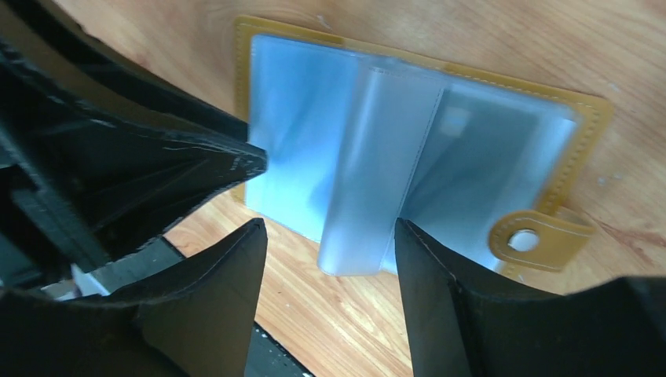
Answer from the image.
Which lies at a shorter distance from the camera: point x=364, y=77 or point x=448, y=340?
point x=448, y=340
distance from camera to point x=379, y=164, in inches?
approximately 5 inches
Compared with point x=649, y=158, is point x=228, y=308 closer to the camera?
yes
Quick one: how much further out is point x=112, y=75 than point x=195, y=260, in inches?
approximately 1 inch
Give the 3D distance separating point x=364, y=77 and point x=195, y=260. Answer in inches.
approximately 3 inches
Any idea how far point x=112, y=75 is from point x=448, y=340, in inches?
approximately 5 inches
